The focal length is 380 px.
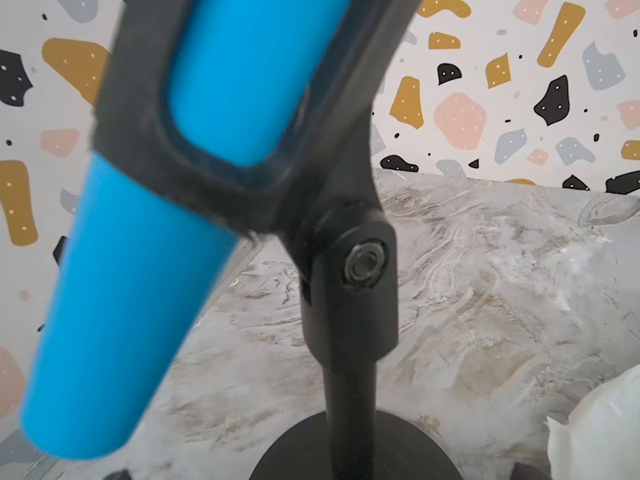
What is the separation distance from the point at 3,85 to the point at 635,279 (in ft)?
1.479

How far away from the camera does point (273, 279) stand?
332 millimetres

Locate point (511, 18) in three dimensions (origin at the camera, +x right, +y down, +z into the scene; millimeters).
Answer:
(186, -198, 386)

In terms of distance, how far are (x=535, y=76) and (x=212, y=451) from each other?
17.04 inches

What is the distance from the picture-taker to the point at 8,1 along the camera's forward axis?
23.4 centimetres

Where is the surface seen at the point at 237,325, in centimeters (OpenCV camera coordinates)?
(-6.4, 6.3, 28.9)

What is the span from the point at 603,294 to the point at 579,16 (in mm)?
245

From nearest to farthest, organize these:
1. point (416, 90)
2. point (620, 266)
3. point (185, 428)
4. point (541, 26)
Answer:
point (185, 428), point (620, 266), point (541, 26), point (416, 90)

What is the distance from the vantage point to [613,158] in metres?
0.402

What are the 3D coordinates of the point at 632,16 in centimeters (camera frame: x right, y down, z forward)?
(27.6, -18.3, 35.0)

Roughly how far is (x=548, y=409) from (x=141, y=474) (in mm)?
235

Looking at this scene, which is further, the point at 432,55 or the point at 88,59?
the point at 432,55

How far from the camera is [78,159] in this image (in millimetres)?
276

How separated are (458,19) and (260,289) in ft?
1.062

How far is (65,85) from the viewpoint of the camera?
265mm

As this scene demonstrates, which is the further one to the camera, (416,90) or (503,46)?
(416,90)

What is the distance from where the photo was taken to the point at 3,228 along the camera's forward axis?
0.776ft

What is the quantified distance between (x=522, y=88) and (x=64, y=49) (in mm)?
407

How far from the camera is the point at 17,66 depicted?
0.785 ft

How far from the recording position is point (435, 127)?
1.515 ft

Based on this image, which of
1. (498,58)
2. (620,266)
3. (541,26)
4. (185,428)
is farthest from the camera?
(498,58)

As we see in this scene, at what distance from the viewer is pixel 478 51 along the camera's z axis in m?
0.409

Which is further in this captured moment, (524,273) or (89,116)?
(524,273)
